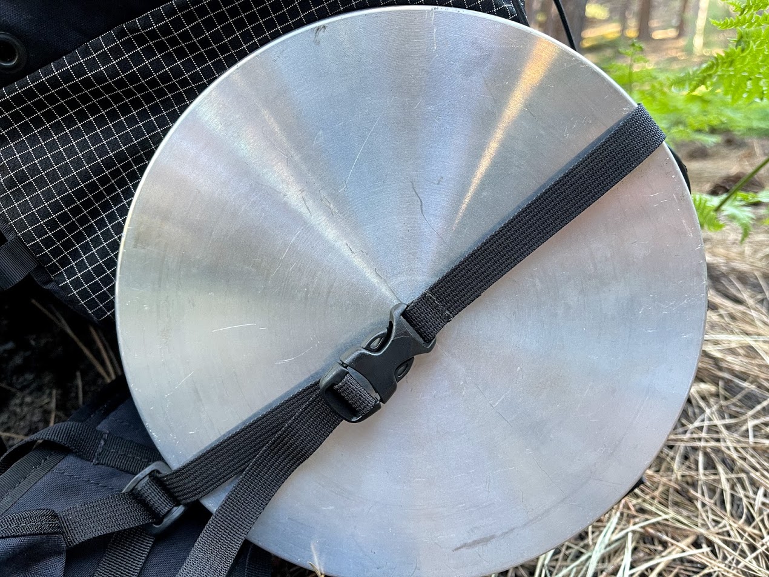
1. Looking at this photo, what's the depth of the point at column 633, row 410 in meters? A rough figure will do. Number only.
0.34
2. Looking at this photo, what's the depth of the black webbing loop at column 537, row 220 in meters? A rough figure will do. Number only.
0.33
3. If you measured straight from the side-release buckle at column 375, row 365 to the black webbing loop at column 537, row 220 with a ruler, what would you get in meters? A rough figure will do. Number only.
0.09
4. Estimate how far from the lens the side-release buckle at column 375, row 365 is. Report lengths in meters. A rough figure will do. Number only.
0.33
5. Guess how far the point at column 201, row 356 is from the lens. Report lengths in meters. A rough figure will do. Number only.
0.34
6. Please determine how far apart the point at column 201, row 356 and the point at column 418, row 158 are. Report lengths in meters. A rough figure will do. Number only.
0.12
